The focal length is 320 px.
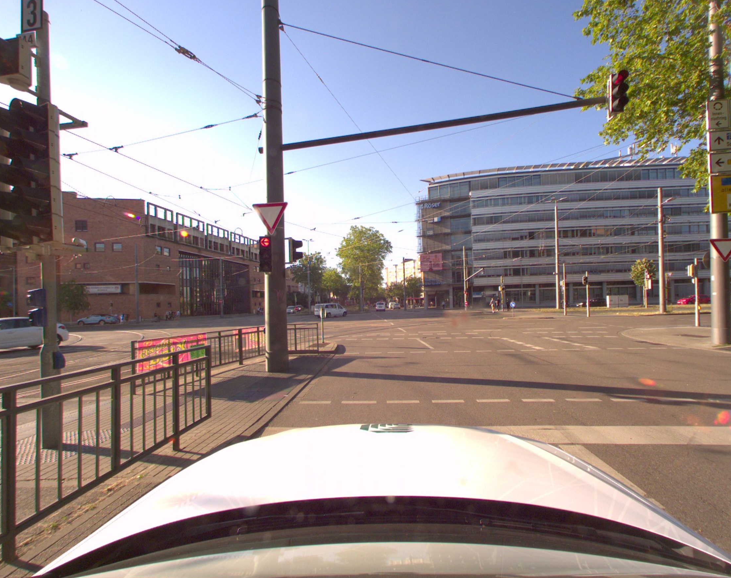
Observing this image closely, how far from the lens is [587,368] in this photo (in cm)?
701

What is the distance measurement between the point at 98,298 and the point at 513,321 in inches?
2479

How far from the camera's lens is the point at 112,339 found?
751 inches

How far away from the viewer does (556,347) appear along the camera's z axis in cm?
1019

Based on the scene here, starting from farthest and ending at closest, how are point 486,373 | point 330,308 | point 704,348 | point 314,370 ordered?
point 330,308, point 704,348, point 314,370, point 486,373

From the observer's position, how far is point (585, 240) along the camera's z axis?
55.7 m

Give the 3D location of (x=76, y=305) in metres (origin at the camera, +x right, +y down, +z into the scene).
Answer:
(-41.34, 2.36, 48.22)

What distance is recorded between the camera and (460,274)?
61578 mm

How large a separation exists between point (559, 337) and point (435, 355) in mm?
7013

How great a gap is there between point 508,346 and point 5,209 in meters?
11.7

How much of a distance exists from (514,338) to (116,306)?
62888 millimetres

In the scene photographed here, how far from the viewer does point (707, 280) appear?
54.2 meters

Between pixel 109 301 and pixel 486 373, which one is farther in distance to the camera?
pixel 109 301

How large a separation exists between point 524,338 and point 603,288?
57.6m

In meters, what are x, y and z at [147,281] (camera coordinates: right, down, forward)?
(-36.55, -1.13, 56.23)

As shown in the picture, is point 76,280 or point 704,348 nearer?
point 704,348

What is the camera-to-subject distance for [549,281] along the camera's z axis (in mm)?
56277

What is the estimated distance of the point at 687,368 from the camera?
668 centimetres

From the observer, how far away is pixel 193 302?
214 feet

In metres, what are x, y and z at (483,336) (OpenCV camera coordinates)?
(5.39, 2.10, 14.14)

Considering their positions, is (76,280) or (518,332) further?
(76,280)

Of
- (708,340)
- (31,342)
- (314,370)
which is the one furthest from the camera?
(31,342)

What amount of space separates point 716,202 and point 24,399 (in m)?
18.4
